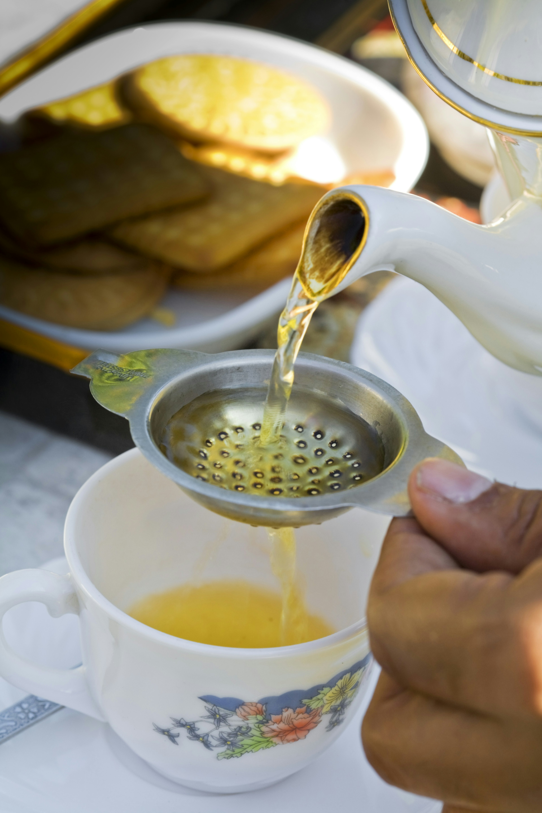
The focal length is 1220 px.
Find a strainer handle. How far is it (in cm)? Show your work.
Position in the image: (132, 375)
Edges: (76, 375), (206, 355)
Span in pixels = √((206 - 76)² + (375 - 355)²) = 132 px
Physical span ≈ 3.4 cm
Depth = focal length · physical span / span in pixels = 1220 · 3.4 / 132 = 31.4 cm
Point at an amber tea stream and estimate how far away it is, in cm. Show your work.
Position in the image: (274, 440)
Edges: (235, 645), (329, 199)
Span in pixels = √((329 - 235)² + (645 - 199)²) = 456 px
Physical span ≈ 11.9 cm
Depth = focal length · physical span / span in pixels = 1220 · 11.9 / 456 = 31.8 cm
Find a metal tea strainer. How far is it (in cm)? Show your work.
Position in the image: (225, 431)
Edges: (76, 372), (459, 460)
Span in pixels = √((459 - 76)² + (460 - 372)²) = 393 px
Physical span ≈ 10.2 cm
Depth = focal length · physical span / span in pixels = 1220 · 10.2 / 393 = 31.7 cm
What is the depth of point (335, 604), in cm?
36.9
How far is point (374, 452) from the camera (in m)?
0.313
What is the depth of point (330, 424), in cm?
32.7
